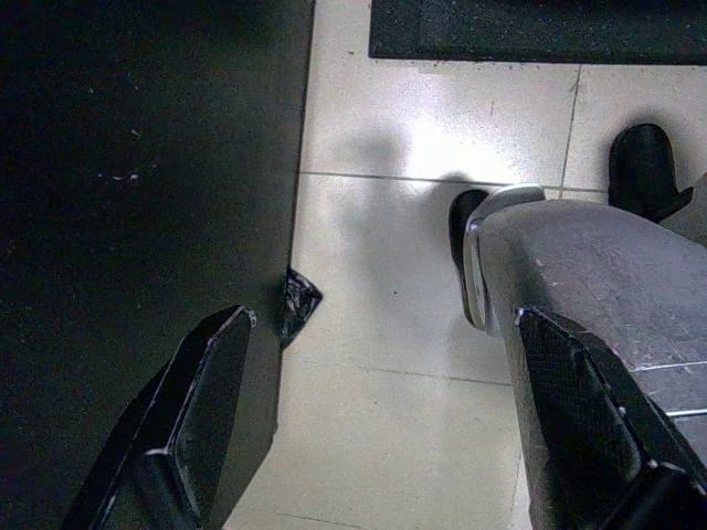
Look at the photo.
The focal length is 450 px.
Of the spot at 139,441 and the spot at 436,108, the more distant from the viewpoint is the spot at 436,108.
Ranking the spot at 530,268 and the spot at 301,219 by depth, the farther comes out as the spot at 301,219.
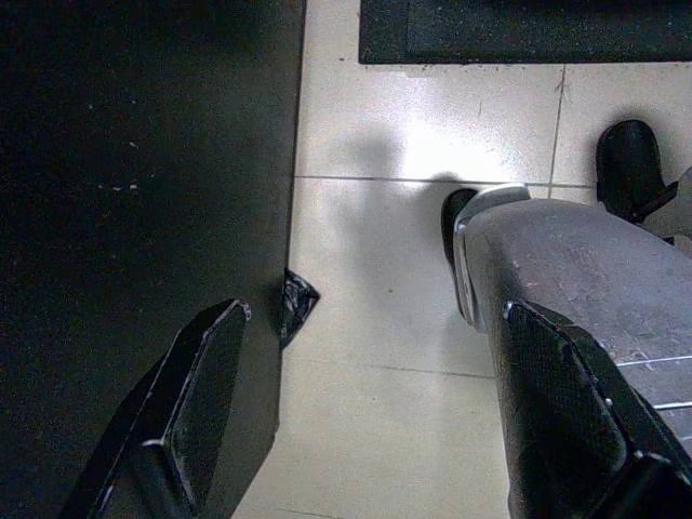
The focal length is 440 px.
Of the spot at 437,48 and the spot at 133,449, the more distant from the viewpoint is the spot at 437,48.
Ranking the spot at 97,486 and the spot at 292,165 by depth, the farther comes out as the spot at 292,165.
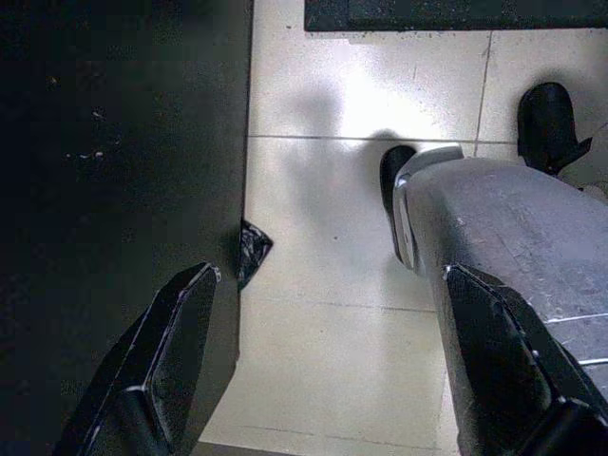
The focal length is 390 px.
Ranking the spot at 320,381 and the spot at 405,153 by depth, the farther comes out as the spot at 320,381.
